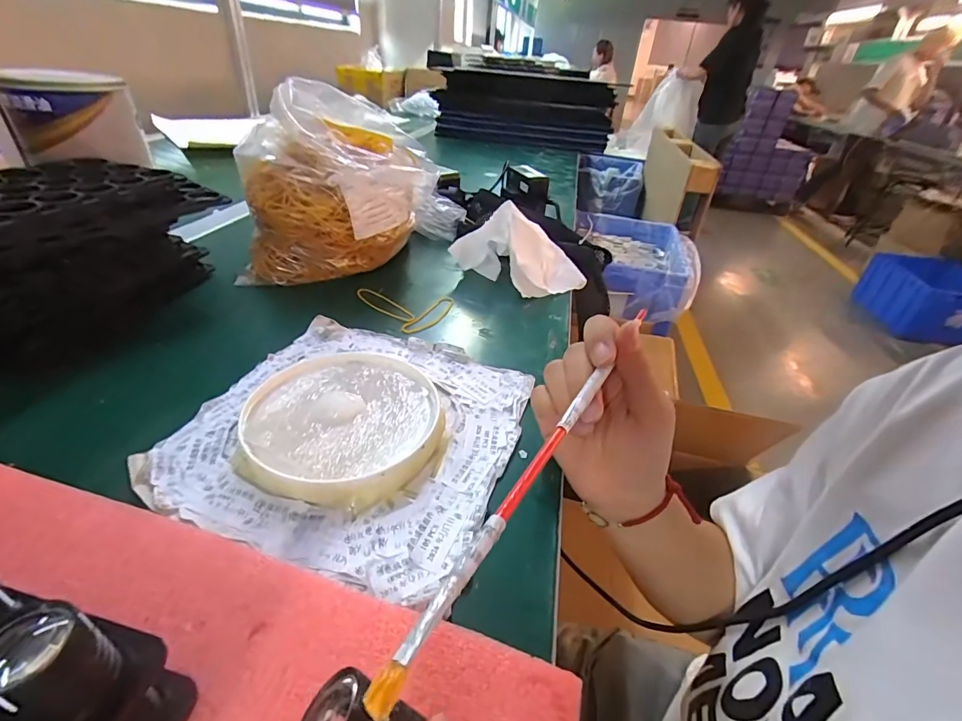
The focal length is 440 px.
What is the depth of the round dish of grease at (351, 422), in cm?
28.0
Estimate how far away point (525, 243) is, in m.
0.443
